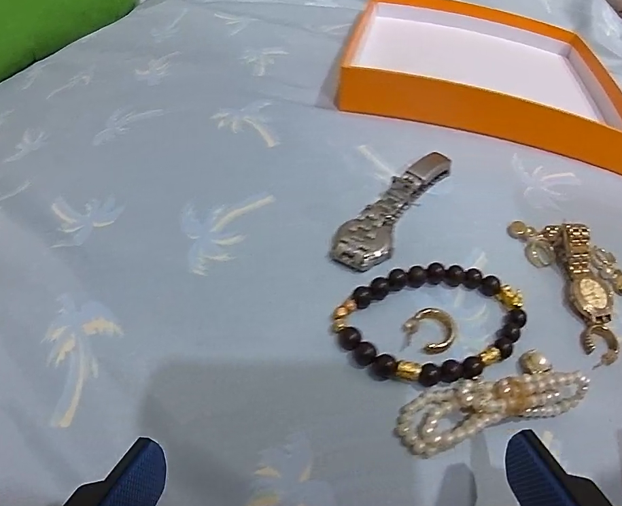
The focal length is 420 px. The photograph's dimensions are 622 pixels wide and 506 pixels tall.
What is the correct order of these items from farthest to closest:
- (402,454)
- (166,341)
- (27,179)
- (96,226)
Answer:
(27,179), (96,226), (166,341), (402,454)

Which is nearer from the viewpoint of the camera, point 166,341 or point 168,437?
point 168,437

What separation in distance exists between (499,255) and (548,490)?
116 millimetres

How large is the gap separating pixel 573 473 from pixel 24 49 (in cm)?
59.1

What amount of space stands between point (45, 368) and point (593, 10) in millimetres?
586

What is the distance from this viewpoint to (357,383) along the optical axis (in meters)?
0.136

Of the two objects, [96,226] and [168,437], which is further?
[96,226]

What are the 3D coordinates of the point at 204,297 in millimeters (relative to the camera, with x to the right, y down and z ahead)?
(-42, 17, 160)

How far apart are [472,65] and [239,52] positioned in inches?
7.36

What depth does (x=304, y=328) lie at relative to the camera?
0.495 feet

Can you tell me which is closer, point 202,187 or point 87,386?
point 87,386

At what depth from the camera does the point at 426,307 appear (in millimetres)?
156

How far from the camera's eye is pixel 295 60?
299 millimetres

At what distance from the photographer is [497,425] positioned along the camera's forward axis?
124 mm

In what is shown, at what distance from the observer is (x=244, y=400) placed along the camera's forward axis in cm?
13.3

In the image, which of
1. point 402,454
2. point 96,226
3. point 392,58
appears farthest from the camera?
point 392,58

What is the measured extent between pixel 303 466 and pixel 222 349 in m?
0.051

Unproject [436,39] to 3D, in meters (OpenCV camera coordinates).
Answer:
(0.108, -0.197, 0.332)

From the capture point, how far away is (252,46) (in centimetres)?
31.7

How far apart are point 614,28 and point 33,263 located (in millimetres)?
591

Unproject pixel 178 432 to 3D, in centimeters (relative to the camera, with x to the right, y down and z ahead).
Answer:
(-4.5, 5.8, 12.5)

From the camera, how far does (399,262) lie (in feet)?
0.558

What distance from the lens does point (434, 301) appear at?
0.516 ft
